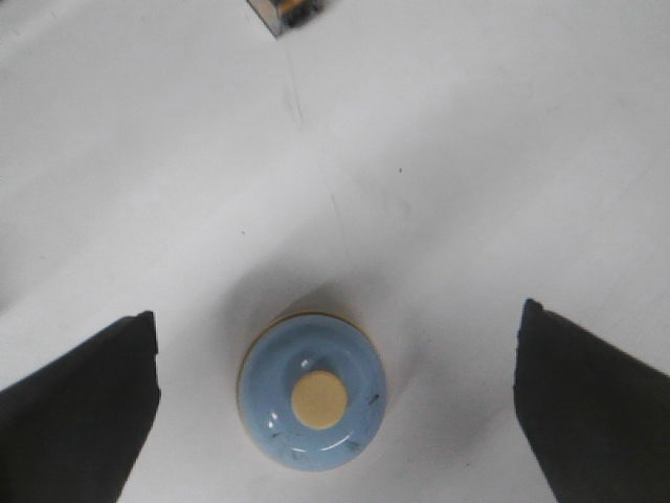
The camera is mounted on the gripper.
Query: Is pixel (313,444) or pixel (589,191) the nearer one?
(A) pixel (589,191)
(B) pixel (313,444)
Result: (B) pixel (313,444)
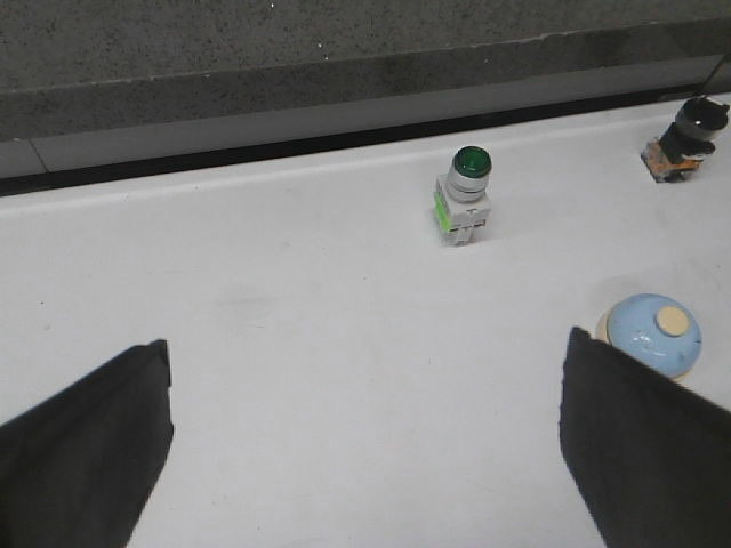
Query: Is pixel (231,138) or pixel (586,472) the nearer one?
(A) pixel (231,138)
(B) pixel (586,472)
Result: (B) pixel (586,472)
